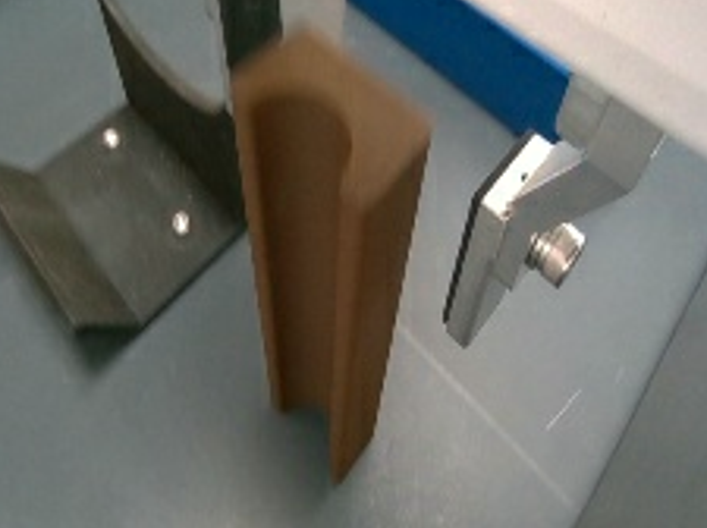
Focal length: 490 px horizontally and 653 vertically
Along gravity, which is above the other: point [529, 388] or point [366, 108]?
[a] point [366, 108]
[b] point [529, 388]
[a] point [366, 108]
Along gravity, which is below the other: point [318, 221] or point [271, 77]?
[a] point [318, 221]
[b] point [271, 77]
[a] point [318, 221]
